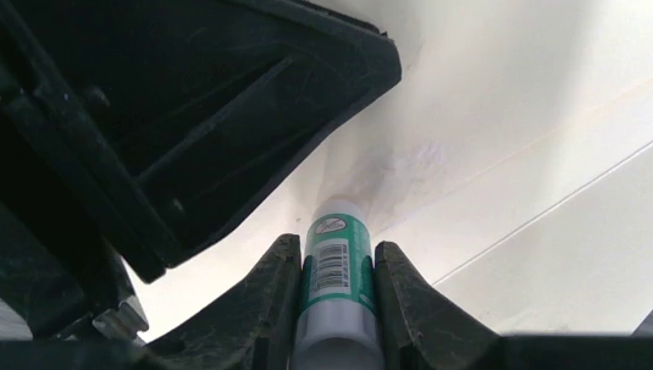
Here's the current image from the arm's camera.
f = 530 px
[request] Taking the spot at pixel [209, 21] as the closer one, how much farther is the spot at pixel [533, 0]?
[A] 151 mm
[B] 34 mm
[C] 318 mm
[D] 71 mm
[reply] B
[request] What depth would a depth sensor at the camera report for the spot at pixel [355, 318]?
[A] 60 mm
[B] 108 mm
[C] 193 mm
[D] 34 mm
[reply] B
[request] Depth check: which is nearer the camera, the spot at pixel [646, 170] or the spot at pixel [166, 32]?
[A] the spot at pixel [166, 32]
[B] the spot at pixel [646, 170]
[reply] A
